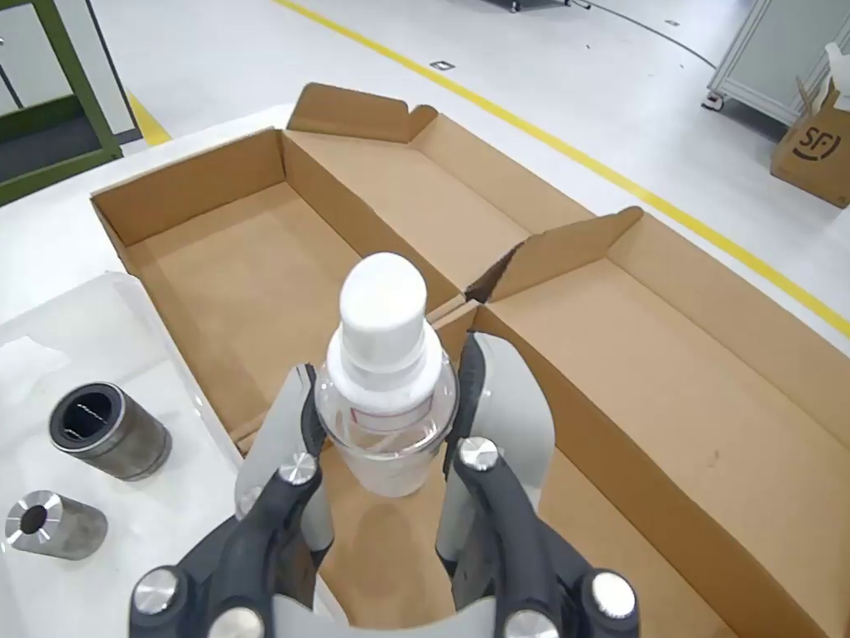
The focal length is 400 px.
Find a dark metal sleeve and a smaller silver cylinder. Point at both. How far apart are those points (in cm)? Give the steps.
Dark metal sleeve: pixel (110, 434), depth ~ 24.7 cm
Smaller silver cylinder: pixel (55, 525), depth ~ 23.4 cm
Offset in the image plane ~ 6.3 cm
Depth offset = 24.7 - 23.4 = 1.3 cm
Distance = sqrt(offset in the image plane**2 + depth offset**2) = sqrt(6.3**2 + 1.3**2) = 6.4 cm
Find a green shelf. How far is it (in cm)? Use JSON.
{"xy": [61, 54], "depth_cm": 61.4}
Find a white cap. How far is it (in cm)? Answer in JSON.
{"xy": [382, 335], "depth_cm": 7.8}
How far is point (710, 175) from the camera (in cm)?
160.7
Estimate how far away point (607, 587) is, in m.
0.068
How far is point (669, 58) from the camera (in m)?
2.319
